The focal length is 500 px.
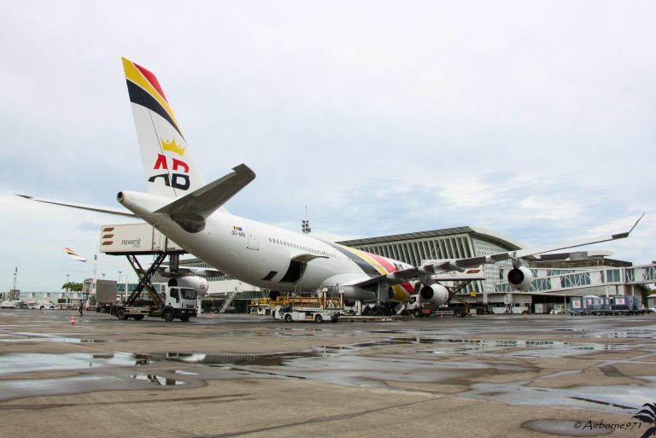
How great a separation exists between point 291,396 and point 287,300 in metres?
25.8

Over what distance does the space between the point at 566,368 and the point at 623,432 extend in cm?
410

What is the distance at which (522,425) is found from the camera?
3852 millimetres

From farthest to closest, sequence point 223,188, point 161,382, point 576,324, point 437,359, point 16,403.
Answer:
1. point 576,324
2. point 223,188
3. point 437,359
4. point 161,382
5. point 16,403

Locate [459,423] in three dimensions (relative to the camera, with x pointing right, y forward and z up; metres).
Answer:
(1.04, 3.93, -1.63)

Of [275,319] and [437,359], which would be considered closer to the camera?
[437,359]

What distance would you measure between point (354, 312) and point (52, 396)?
42.1 meters

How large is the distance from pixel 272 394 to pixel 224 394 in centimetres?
51

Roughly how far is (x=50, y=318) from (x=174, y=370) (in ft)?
107

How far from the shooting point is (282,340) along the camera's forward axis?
13.4m

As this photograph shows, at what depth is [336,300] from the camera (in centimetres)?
3180

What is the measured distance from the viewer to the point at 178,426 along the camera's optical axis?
377 cm

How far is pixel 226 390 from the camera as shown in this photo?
536 centimetres

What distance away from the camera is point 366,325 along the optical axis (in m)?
24.2

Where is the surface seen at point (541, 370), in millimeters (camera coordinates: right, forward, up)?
(3079, 7125, -2188)

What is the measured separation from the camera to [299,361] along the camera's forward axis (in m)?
8.39

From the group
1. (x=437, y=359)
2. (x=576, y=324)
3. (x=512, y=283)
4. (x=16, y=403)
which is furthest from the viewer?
(x=512, y=283)

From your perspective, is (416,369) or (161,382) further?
(416,369)

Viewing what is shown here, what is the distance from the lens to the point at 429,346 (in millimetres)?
11742

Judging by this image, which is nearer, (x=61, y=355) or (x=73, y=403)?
(x=73, y=403)

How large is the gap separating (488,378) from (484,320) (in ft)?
100

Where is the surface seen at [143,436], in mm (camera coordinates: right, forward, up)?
(-1305, 3494, -1537)

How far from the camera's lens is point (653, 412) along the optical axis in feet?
13.8
